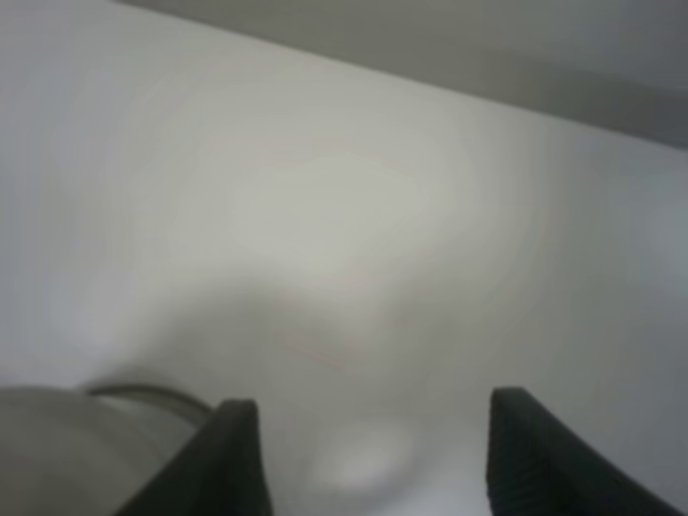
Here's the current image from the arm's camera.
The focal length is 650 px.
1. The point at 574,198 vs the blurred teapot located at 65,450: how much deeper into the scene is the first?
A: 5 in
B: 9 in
A
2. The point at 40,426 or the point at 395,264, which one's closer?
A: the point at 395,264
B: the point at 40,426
B
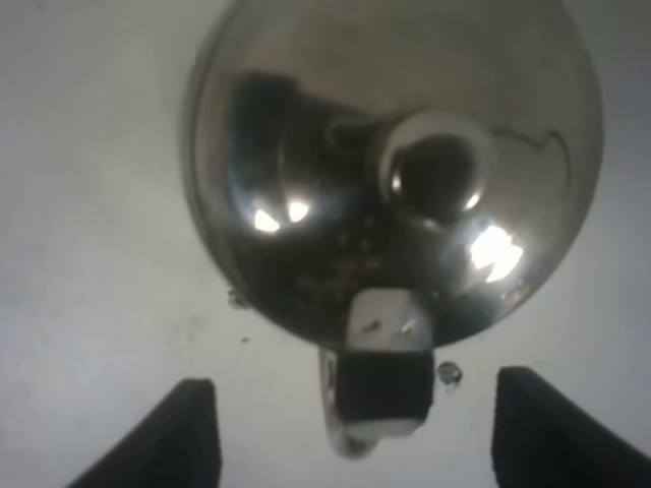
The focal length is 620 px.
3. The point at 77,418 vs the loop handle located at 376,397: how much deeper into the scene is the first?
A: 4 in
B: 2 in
A
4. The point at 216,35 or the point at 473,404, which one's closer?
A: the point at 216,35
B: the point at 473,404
A
